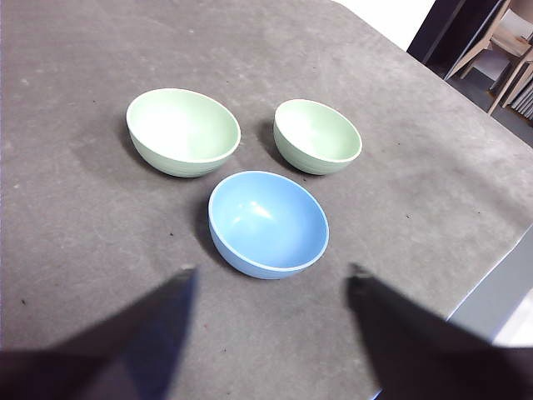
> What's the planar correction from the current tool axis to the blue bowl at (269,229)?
Shift 0.4 centimetres left and 12.4 centimetres down.
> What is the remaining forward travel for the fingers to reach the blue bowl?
Close to 30.7 centimetres.
